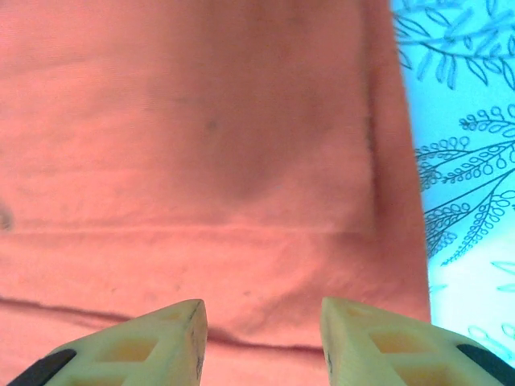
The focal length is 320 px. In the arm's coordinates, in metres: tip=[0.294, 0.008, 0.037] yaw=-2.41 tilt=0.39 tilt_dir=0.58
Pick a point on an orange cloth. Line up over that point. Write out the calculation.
Orange cloth: at (212, 150)
Spot straight below the gripper: (290, 262)
Offset right in the picture ≈ -0.028 m
Offset up in the picture ≈ 0.040 m
Picture right, in the arm's axes = (cos(yaw), sin(yaw)) = (cos(-2.41), sin(-2.41)) = (-0.744, -0.668)
Picture up, in the arm's axes = (-sin(yaw), cos(yaw)) = (0.668, -0.744)
Move = offset right · picture right + offset up · picture up = -0.028 · (-0.744, -0.668) + 0.040 · (0.668, -0.744) = (0.048, -0.011) m
Goal = tip + move = (0.294, 0.008) + (0.048, -0.011) = (0.342, -0.003) m
Distance to move = √(0.048² + (-0.011)²) = 0.049 m
Lined up before moving (within 0.02 m)? 0.049 ≥ 0.02, so no
